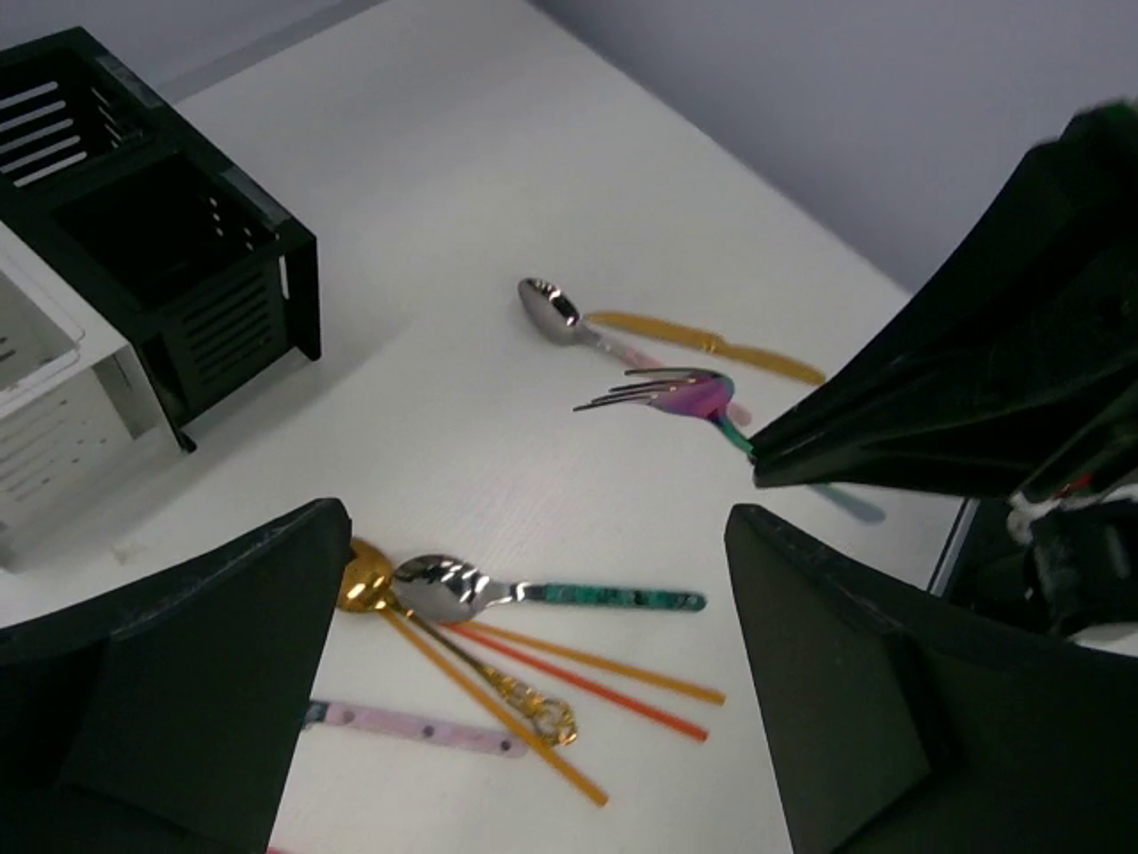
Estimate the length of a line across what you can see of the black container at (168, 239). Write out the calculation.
True size ≈ 10.6 cm
Edge pixels: (65, 281), (221, 154)
Size in the image = √((221 − 65)² + (281 − 154)²) = 201 px
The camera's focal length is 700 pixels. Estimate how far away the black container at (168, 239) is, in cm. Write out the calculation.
Depth = focal length × true size ÷ size in the image = 700 × 10.6 ÷ 201 = 36.9 cm
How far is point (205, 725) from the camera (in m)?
0.092
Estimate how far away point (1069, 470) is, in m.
0.191
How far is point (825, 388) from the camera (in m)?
0.211
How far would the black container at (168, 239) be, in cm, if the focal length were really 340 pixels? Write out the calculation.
Depth = focal length × true size ÷ size in the image = 340 × 10.6 ÷ 201 = 17.9 cm
